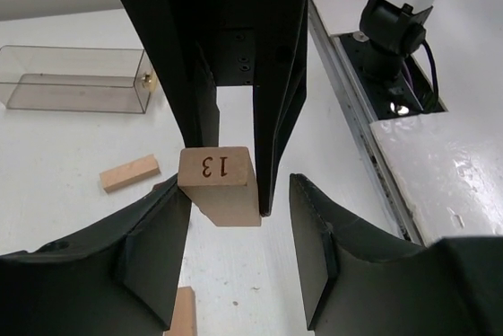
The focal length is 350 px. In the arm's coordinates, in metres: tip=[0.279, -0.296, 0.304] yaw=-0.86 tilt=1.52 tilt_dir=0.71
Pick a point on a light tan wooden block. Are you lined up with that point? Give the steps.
Light tan wooden block: at (122, 176)
Going straight down, the gripper lands at: (238, 181)
Error right in the image ≈ -0.168 m
Error up in the image ≈ 0.164 m
Image right, in the arm's axes = (cos(yaw), sin(yaw)) = (cos(-0.86), sin(-0.86)) = (0.652, -0.758)
Image up, in the arm's axes = (-sin(yaw), cos(yaw)) = (0.758, 0.652)
Move = error right × image right + error up × image up = -0.168 × (0.652, -0.758) + 0.164 × (0.758, 0.652) = (0.015, 0.234) m
Goal = tip + move = (0.279, -0.296) + (0.015, 0.234) = (0.294, -0.062) m
Length of the move = √(0.015² + 0.234²) = 0.234 m
Lined up (within 0.02 m)? 0.234 ≥ 0.02, so no
